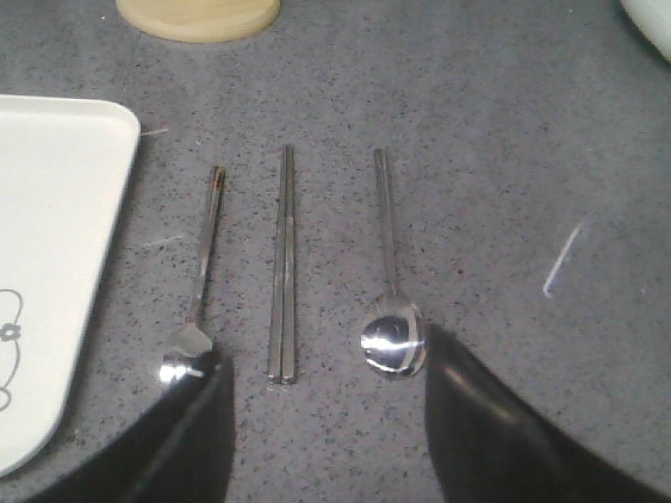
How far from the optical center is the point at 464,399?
92 mm

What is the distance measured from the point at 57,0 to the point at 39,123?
0.178 metres

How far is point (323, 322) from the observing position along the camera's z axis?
330 millimetres

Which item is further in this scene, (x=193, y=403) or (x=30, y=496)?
(x=30, y=496)

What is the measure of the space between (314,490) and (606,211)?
0.274 meters

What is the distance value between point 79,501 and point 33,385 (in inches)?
10.02

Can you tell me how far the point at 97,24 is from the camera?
49.9 centimetres

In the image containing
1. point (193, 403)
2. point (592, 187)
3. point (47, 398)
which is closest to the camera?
point (193, 403)

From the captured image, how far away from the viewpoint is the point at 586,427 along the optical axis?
307mm

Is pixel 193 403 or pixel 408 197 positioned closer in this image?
pixel 193 403

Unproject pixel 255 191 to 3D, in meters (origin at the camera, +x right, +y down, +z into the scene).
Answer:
(-0.053, -0.040, 0.390)

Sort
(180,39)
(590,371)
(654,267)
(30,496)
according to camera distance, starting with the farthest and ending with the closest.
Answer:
(180,39) → (654,267) → (590,371) → (30,496)

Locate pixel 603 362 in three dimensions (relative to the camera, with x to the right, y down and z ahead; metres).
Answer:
(0.147, 0.061, 0.332)

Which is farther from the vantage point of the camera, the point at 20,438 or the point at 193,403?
the point at 20,438

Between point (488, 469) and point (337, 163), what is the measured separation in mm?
347

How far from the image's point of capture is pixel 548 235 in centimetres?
39.0

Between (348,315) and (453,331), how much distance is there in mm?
60

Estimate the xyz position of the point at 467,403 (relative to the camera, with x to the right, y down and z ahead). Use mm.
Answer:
(20, 23, 90)

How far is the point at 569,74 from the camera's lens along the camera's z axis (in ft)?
1.697

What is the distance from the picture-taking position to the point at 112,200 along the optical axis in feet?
1.211

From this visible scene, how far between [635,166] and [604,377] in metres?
0.193

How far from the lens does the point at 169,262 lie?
34.6 cm

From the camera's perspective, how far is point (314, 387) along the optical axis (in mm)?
305
